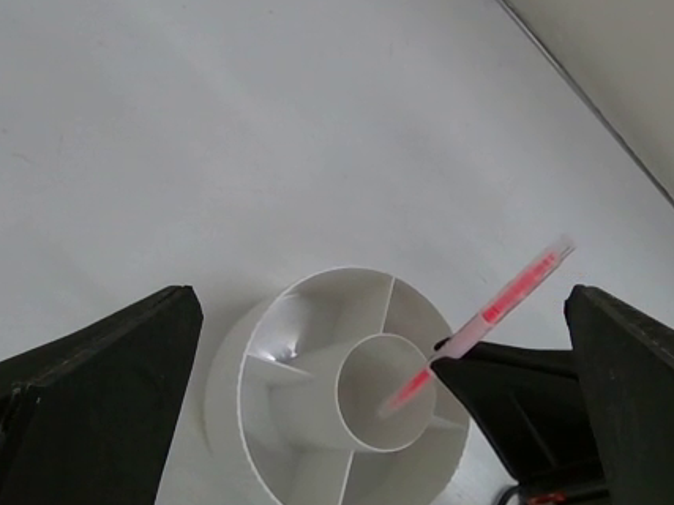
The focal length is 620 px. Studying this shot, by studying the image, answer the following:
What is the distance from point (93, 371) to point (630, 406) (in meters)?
0.093

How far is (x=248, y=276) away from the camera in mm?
438

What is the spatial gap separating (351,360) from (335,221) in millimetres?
162

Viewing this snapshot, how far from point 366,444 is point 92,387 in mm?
245

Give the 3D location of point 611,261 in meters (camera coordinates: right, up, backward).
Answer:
(0.284, -0.009, -0.613)

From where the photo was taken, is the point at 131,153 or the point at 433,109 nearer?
the point at 131,153

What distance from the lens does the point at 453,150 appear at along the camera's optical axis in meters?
0.553

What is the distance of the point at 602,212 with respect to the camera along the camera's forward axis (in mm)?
626

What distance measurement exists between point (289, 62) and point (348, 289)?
20.9 cm

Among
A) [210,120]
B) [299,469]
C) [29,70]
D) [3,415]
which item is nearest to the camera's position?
[3,415]

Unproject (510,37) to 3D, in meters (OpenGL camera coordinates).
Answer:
(0.184, 0.228, -0.630)

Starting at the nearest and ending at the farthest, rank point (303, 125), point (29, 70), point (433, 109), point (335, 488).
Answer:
point (335, 488), point (29, 70), point (303, 125), point (433, 109)

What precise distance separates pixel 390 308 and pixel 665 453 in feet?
0.985

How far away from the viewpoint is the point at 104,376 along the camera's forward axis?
11.1 centimetres

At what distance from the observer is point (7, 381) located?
9.5 centimetres

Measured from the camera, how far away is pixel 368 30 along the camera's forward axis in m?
0.544

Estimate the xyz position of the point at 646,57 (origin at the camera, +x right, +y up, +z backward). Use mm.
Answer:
(325, 206, -610)

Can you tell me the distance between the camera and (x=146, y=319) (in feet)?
0.417

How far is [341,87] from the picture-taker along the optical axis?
51.4 centimetres

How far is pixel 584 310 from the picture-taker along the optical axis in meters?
0.135

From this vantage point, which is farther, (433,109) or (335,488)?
(433,109)

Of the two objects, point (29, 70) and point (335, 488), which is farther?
point (29, 70)

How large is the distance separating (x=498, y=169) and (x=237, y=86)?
25.3 cm
